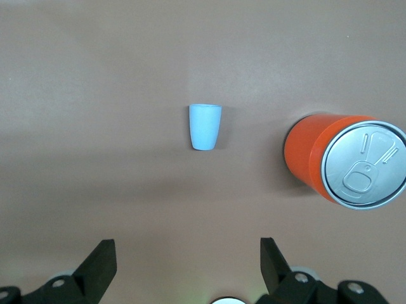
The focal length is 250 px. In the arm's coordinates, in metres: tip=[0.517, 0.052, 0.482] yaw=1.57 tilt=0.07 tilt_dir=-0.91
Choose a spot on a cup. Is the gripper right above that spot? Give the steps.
Cup: at (342, 162)
Spot straight below the gripper: (208, 148)
Gap right in the image: about 0.252 m
Gap up in the image: about -0.006 m
Image right, in the arm's axes = (cos(yaw), sin(yaw)) = (cos(1.57), sin(1.57)) = (0.001, 1.000)
Image up, in the arm's axes = (-sin(yaw), cos(yaw)) = (-1.000, 0.001)
Move = gap right * image right + gap up * image up = 0.252 * (0.001, 1.000) + (-0.006) * (-1.000, 0.001) = (0.006, 0.252) m
New position = tip + move = (0.517, 0.052) + (0.006, 0.252) = (0.523, 0.304) m
Distance to move = sqrt(0.006^2 + 0.252^2) = 0.252 m
Lined up (within 0.02 m)? 0.252 >= 0.02, so no
